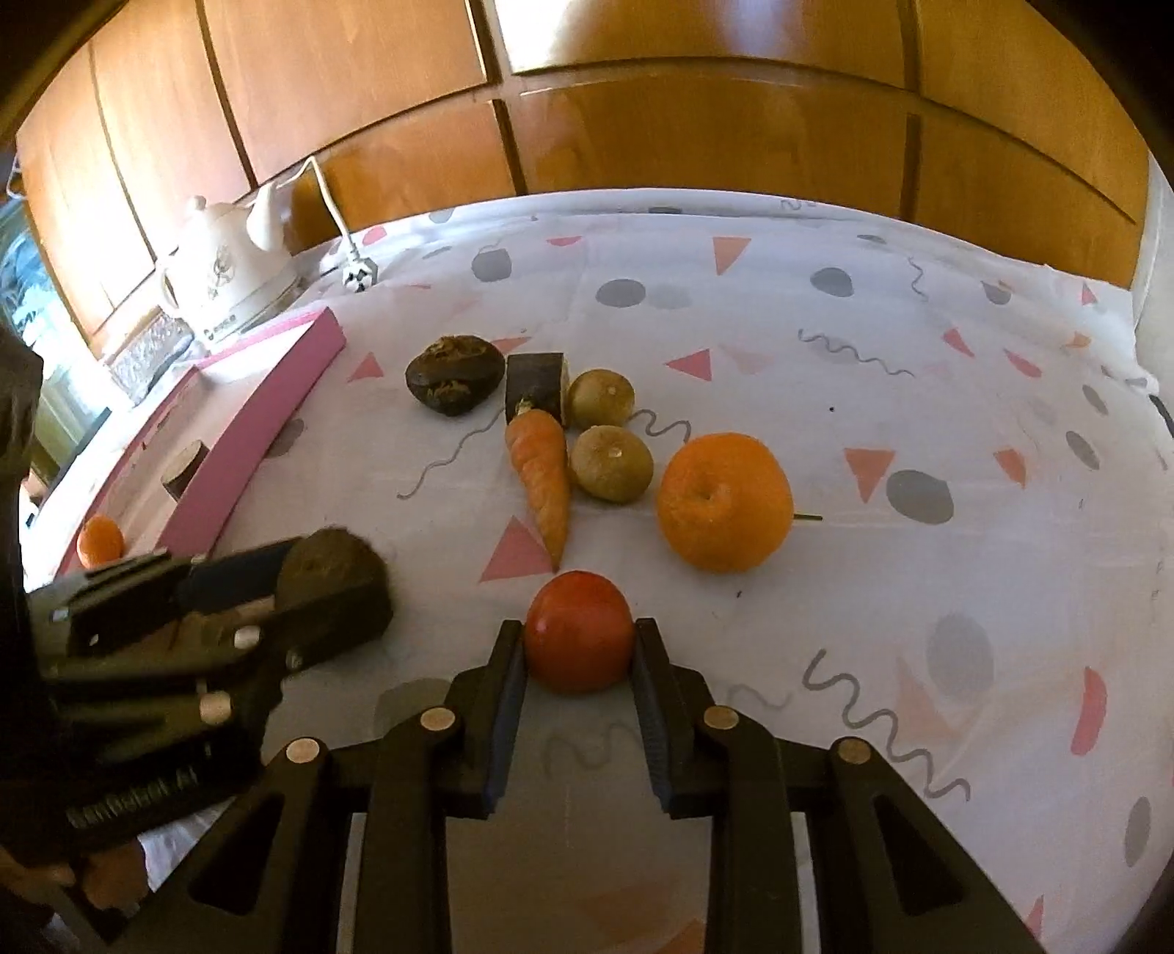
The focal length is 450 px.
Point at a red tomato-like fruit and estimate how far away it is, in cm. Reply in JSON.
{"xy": [580, 634], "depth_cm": 10.5}
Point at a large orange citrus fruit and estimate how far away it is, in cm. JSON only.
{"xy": [723, 498], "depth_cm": 11.6}
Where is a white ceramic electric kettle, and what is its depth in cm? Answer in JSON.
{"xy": [230, 276], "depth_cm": 32.0}
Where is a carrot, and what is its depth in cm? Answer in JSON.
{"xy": [536, 442], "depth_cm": 15.4}
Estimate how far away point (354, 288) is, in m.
0.345
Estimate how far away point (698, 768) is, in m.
0.069
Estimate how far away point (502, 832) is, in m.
0.092
